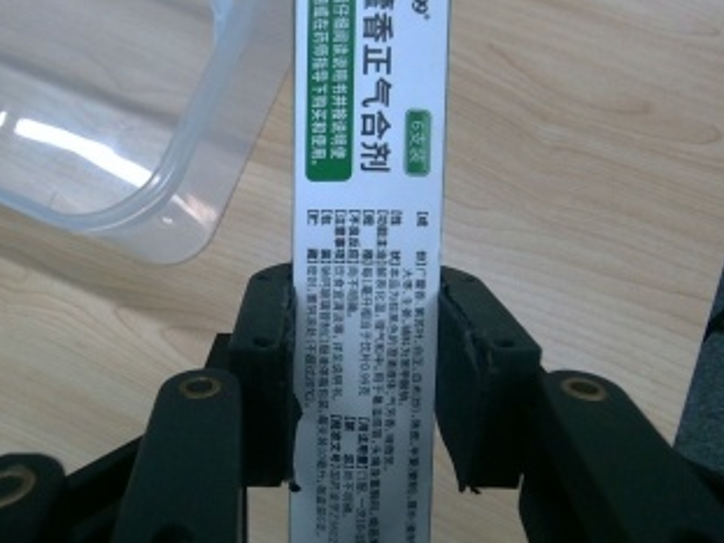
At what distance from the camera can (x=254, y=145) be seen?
283mm

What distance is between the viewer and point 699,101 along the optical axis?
12.24 inches

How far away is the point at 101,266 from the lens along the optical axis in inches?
10.37

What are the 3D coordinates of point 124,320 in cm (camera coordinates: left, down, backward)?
(12.7, 2.6, -26.0)

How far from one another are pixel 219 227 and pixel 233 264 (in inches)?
0.89

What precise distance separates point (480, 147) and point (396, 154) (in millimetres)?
215

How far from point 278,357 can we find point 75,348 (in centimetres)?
23.0

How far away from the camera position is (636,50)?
31.4cm

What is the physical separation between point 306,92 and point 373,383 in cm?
5.5

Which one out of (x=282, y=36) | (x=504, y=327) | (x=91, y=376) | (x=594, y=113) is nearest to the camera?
(x=504, y=327)

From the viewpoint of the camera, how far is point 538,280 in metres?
0.28

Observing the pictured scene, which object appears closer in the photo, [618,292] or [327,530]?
[327,530]

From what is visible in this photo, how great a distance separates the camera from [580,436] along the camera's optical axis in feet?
0.21

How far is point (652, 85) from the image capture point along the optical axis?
1.018 feet

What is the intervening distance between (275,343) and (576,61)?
11.95 inches

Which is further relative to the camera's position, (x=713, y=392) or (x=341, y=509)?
(x=713, y=392)

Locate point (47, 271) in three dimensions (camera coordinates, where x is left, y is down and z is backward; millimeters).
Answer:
(172, 0, -261)

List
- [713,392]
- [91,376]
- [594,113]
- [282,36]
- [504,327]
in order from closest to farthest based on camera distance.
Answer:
[504,327], [91,376], [282,36], [594,113], [713,392]

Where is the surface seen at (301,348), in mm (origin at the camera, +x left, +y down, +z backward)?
(11, 14, -94)

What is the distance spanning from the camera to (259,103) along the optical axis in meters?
0.28

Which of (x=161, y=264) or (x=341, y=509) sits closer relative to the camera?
(x=341, y=509)

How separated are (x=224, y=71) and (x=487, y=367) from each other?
158mm

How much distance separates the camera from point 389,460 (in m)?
0.10
